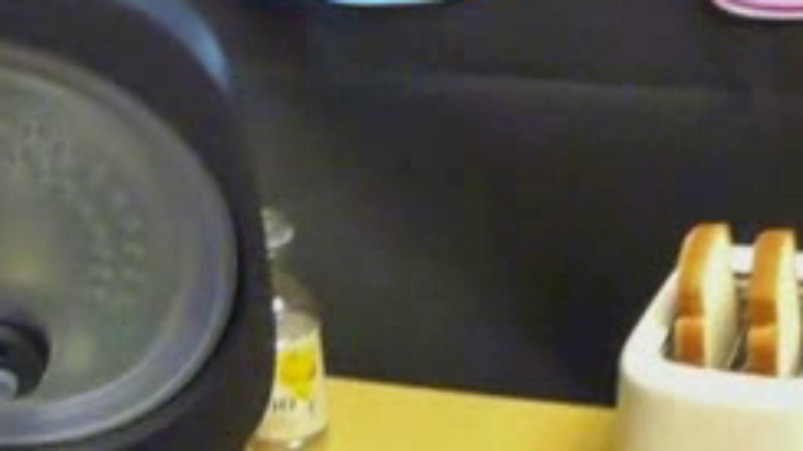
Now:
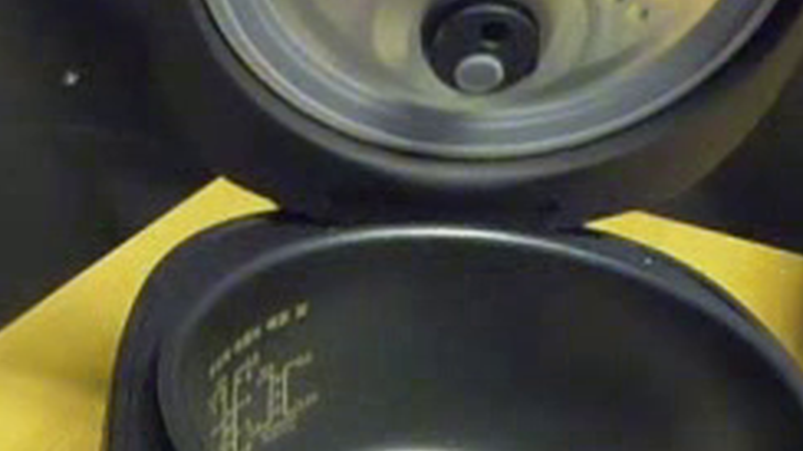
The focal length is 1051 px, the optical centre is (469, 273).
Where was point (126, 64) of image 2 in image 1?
out of view
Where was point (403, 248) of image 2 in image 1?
out of view
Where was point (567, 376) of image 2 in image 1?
out of view
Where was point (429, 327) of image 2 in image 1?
out of view
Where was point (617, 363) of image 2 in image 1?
out of view
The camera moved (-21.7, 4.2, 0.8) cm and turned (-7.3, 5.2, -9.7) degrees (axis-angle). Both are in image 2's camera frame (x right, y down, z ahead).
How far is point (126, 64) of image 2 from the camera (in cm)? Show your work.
Same point in image 1: out of view, so can't triangulate
Depth by eye ~ 85.7 cm
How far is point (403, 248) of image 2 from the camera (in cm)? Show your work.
Same point in image 1: out of view, so can't triangulate
Depth by eye ~ 37.3 cm
